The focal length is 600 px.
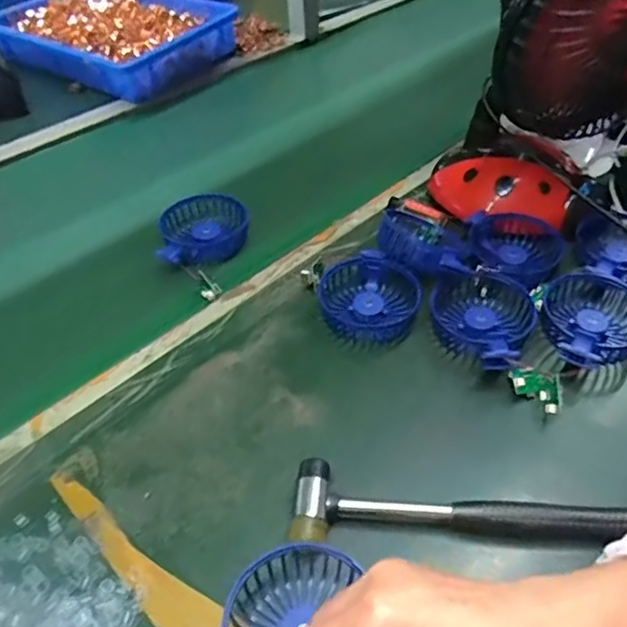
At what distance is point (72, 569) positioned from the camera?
39.2cm

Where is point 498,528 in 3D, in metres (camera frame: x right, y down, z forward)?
(0.123, 0.143, 0.393)

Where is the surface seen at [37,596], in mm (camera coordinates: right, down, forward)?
(-170, 175, 377)

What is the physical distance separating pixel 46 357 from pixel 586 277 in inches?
20.77

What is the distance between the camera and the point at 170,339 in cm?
53.6

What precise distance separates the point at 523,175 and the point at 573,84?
0.123 metres

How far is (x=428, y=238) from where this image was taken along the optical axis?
604 millimetres

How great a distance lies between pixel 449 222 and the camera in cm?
61.3

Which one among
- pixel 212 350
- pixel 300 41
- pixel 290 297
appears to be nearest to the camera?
pixel 212 350

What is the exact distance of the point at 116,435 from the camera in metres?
0.466

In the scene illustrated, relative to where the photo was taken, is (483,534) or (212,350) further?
(212,350)

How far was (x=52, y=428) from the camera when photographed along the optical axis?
463 millimetres

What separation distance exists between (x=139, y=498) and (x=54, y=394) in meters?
0.220

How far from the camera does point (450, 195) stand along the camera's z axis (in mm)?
651

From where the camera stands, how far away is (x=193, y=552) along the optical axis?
40.6 cm

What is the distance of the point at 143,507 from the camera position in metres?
0.426

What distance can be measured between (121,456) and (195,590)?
120 mm

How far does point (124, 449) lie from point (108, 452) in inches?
0.47

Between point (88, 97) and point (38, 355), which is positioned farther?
point (88, 97)

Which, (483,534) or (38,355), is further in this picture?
(38,355)

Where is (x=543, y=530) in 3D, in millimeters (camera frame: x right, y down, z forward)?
(152, 144, 389)

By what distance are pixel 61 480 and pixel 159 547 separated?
0.092 m

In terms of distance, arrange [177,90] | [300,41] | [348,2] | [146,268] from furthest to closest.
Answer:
1. [348,2]
2. [300,41]
3. [177,90]
4. [146,268]
